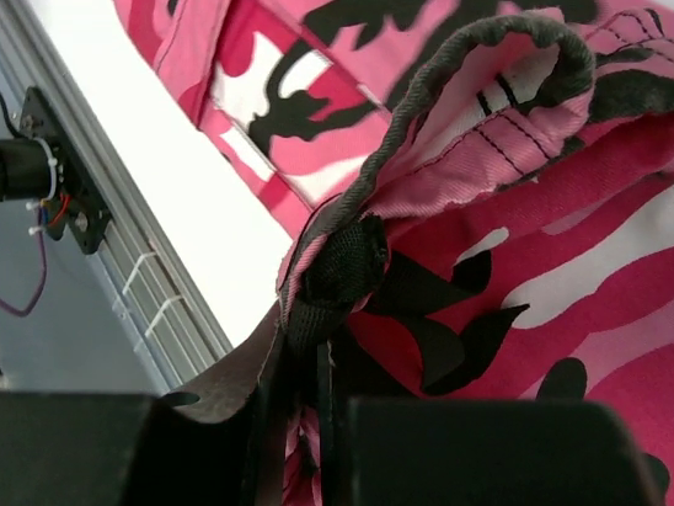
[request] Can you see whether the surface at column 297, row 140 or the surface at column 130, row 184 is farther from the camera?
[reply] the surface at column 130, row 184
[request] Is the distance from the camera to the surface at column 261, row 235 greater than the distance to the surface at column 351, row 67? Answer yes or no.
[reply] yes
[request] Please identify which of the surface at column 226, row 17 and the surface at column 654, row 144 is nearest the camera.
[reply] the surface at column 654, row 144
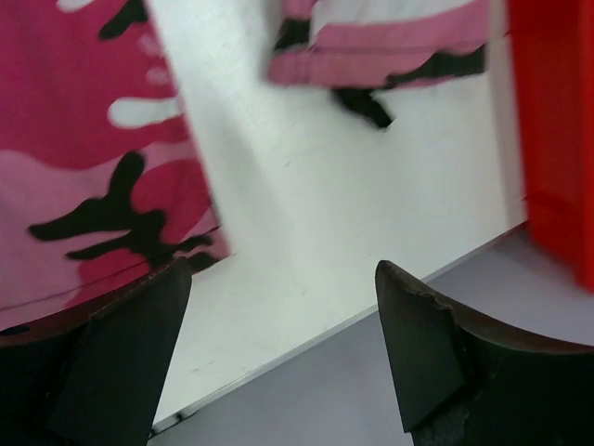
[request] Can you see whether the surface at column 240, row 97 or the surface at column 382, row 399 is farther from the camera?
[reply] the surface at column 382, row 399
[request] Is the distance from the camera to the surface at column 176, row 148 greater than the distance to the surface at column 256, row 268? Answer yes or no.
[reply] no
